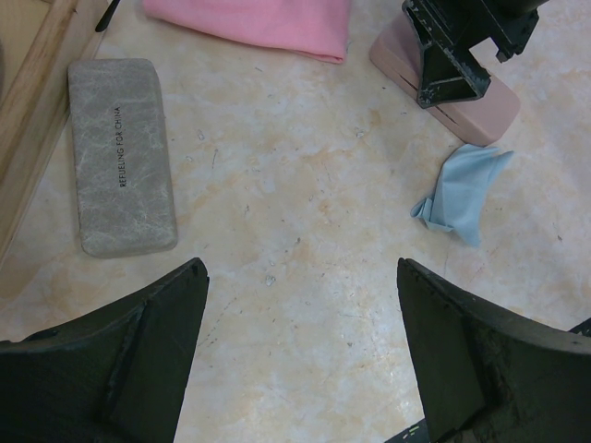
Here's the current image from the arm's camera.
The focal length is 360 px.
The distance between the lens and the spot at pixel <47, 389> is 6 centimeters.
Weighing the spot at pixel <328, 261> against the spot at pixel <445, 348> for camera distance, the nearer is the spot at pixel <445, 348>.
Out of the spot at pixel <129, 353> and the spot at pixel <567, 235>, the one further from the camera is the spot at pixel <567, 235>.
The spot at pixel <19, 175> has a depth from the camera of 27 centimeters.
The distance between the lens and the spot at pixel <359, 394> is 31 centimeters.
